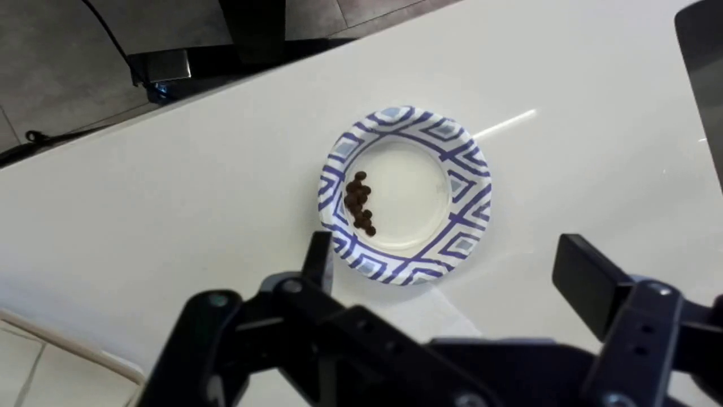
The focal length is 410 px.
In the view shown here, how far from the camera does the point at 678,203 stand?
445mm

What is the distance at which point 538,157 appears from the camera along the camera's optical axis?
40.9 centimetres

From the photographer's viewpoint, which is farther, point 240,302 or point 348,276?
point 348,276

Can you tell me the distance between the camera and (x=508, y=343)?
0.316 feet

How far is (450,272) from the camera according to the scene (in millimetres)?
399

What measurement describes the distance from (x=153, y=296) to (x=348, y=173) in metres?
0.196

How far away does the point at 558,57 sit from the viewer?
0.405 m

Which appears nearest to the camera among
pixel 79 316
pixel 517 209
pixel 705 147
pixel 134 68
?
pixel 79 316

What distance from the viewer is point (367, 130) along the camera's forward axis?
334mm

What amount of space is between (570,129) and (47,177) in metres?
0.469

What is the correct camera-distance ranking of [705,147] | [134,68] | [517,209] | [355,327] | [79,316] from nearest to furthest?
[355,327], [79,316], [517,209], [705,147], [134,68]

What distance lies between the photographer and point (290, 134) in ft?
1.193

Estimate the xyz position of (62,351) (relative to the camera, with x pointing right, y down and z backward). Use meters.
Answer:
(-0.244, 0.118, -0.334)

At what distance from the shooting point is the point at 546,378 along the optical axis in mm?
85

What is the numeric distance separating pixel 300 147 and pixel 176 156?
10.3cm

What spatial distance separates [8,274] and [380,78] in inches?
13.62

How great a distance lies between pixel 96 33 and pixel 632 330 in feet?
4.323

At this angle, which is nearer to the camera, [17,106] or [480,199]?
[480,199]

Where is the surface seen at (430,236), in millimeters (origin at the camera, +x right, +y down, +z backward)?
(60, 29, -387)

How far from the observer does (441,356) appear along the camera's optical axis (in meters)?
0.082

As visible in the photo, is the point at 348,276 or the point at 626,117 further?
the point at 626,117

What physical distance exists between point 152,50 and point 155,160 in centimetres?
90.1

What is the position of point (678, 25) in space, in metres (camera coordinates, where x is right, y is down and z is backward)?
(0.322, -0.186, -0.428)
